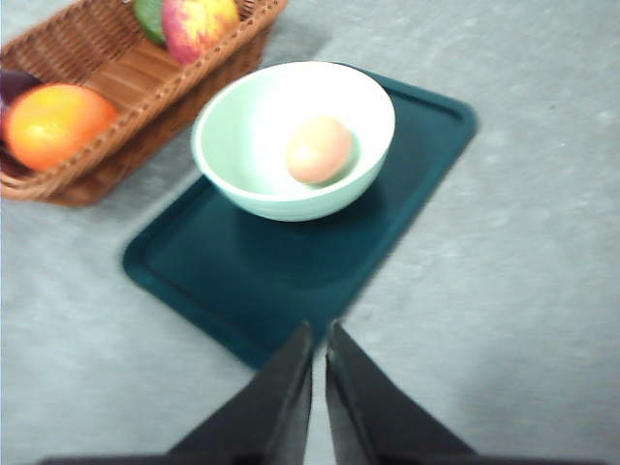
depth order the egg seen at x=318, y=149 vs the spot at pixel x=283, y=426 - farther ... egg seen at x=318, y=149
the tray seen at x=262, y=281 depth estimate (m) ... 0.296
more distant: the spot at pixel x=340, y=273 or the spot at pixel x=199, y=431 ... spot at pixel x=340, y=273
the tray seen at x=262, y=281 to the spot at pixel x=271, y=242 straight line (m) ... 0.032
